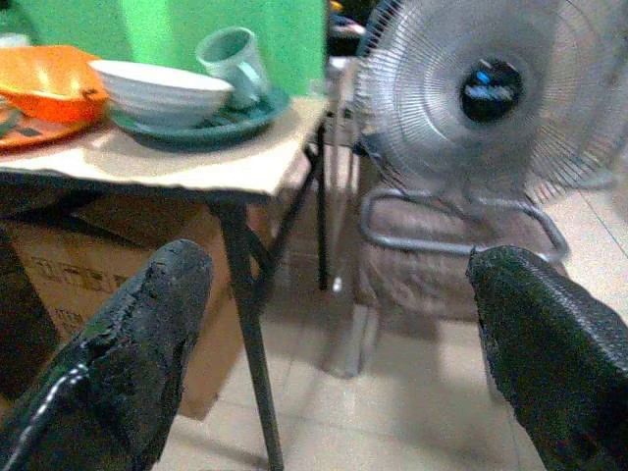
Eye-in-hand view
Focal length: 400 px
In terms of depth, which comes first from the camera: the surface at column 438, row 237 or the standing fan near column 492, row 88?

standing fan near column 492, row 88

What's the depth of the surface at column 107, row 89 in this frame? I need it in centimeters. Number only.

42.3

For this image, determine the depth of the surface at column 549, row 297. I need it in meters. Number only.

0.071

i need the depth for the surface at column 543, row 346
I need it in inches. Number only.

2.8

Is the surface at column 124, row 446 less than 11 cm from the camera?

yes

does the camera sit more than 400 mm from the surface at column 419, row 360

yes

